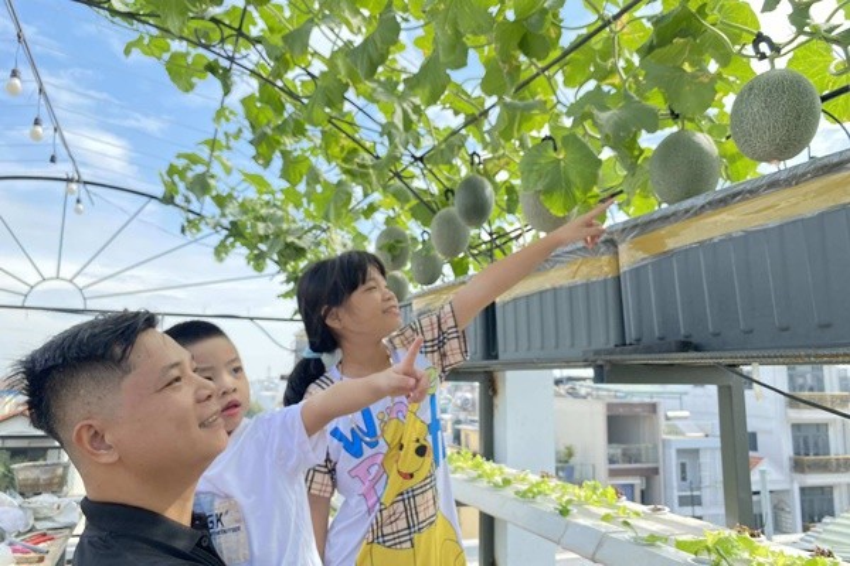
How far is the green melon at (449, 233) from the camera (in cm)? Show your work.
Edges: (449, 207), (449, 259)
Physical size: about 12.0 cm
Size in pixels = 259 - 207 = 52 px
Focal length: about 660 px
Distance = focal length * physical size / size in pixels = 660 * 12.0 / 52 = 152.3 cm
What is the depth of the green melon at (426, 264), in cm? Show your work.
Edges: (426, 246), (426, 285)
Physical size: about 10.4 cm
Size in pixels = 285 - 246 = 39 px
Distance = focal length * physical size / size in pixels = 660 * 10.4 / 39 = 176.0 cm
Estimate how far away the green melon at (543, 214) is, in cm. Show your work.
Edges: (519, 195), (560, 226)
Physical size: about 9.4 cm
Size in pixels = sqrt((560 - 519)^2 + (226 - 195)^2) = 51 px
Distance = focal length * physical size / size in pixels = 660 * 9.4 / 51 = 121.6 cm
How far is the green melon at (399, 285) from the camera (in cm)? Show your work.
Edges: (388, 272), (407, 299)
Physical size: about 10.5 cm
Size in pixels = sqrt((407 - 388)^2 + (299 - 272)^2) = 33 px
Distance = focal length * physical size / size in pixels = 660 * 10.5 / 33 = 210.0 cm
